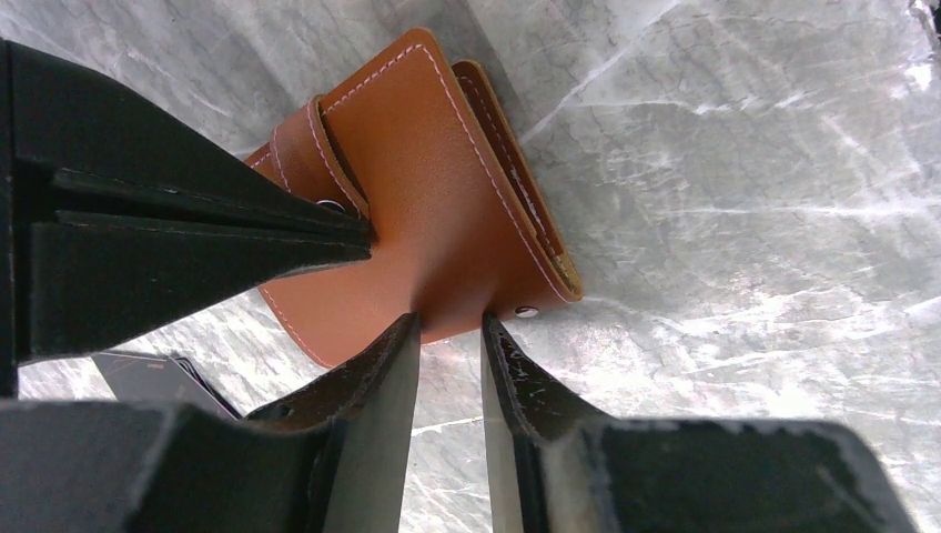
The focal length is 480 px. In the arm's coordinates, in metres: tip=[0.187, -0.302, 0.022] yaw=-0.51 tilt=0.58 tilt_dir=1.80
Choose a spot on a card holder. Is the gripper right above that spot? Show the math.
Card holder: at (396, 149)
Where the gripper would land: (449, 325)
Offset right in the picture ≈ -0.011 m
Offset up in the picture ≈ 0.055 m
Picture right, in the arm's axes = (cos(yaw), sin(yaw)) = (cos(-0.51), sin(-0.51)) = (0.873, -0.488)
Picture up, in the arm's axes = (-sin(yaw), cos(yaw)) = (0.488, 0.873)
Move = offset right · picture right + offset up · picture up = -0.011 · (0.873, -0.488) + 0.055 · (0.488, 0.873) = (0.017, 0.053) m
Target = tip + move = (0.187, -0.302) + (0.017, 0.053) = (0.204, -0.249) m
Distance to move = √(0.017² + 0.053²) = 0.056 m
Lined up (within 0.02 m)? 0.056 ≥ 0.02, so no
